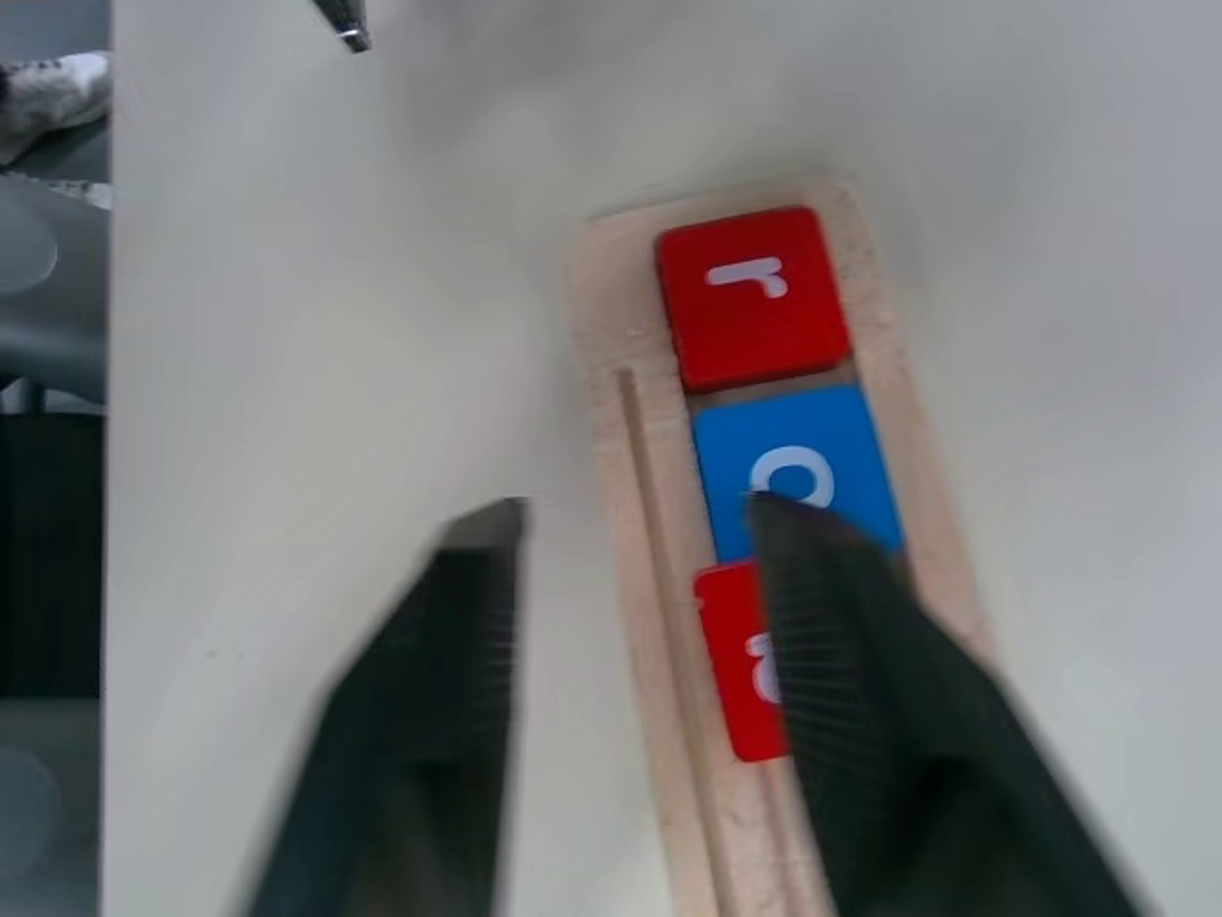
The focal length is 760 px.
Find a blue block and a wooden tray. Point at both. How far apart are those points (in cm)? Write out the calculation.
Blue block: pixel (804, 447), depth ≈ 13.8 cm
Wooden tray: pixel (736, 835), depth ≈ 13.0 cm
Gap across the image ≈ 6.9 cm
Depth gap = 13.8 - 13.0 = 0.8 cm
Total distance = sqrt(gap across the image^2 + depth gap^2) = sqrt(6.9^2 + 0.8^2) = 6.9 cm
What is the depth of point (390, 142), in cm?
17.8
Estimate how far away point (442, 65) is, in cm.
18.2
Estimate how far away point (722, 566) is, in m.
0.135
